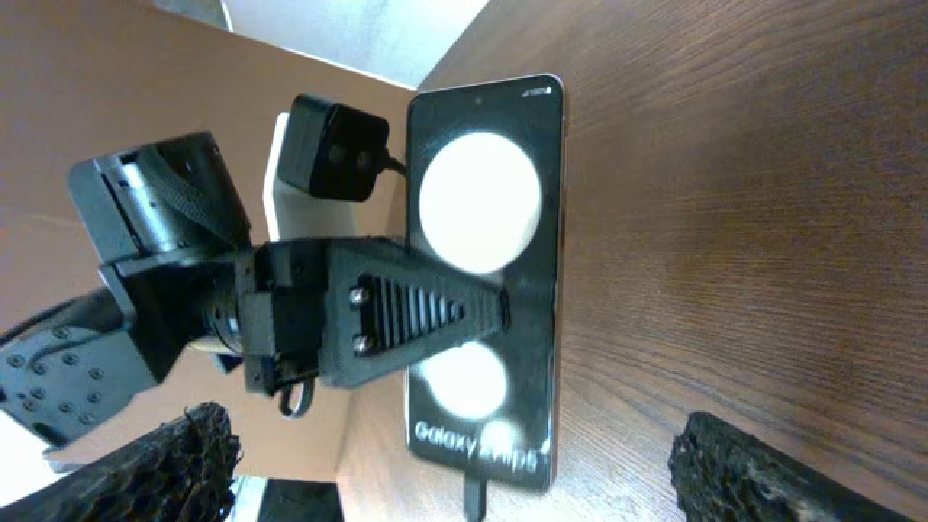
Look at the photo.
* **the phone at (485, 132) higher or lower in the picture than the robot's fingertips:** higher
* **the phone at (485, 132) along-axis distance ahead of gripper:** 0.120 meters
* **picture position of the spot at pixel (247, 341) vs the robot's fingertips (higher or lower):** higher
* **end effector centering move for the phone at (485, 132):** 0.009 meters right, then 0.039 meters up
